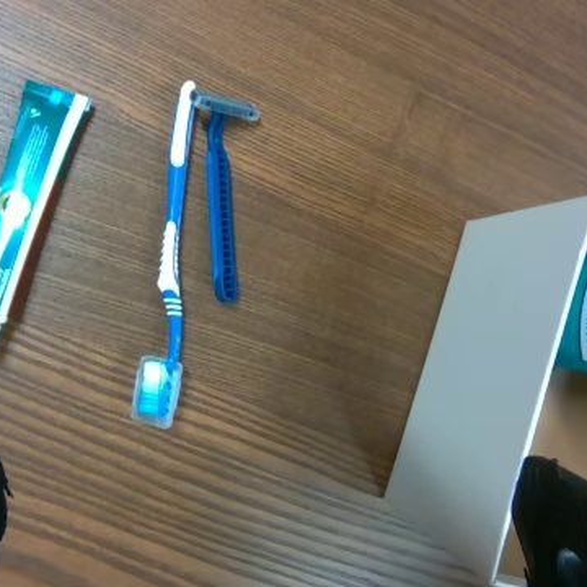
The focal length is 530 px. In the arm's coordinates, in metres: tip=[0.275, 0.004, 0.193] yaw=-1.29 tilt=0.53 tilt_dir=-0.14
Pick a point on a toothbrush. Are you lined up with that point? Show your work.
Toothbrush: at (158, 377)
Spot straight below the gripper: (174, 365)
Error right in the image ≈ -0.008 m
Error up in the image ≈ -0.007 m
Image right, in the arm's axes = (cos(yaw), sin(yaw)) = (cos(-1.29), sin(-1.29)) = (0.277, -0.961)
Image up, in the arm's axes = (-sin(yaw), cos(yaw)) = (0.961, 0.277)
Move = error right * image right + error up * image up = -0.008 * (0.277, -0.961) + (-0.007) * (0.961, 0.277) = (-0.009, 0.006) m
Goal = tip + move = (0.275, 0.004) + (-0.009, 0.006) = (0.266, 0.010) m
Length of the move = sqrt((-0.009)^2 + 0.006^2) = 0.011 m
Lined up (within 0.02 m)? 0.011 < 0.02, so yes
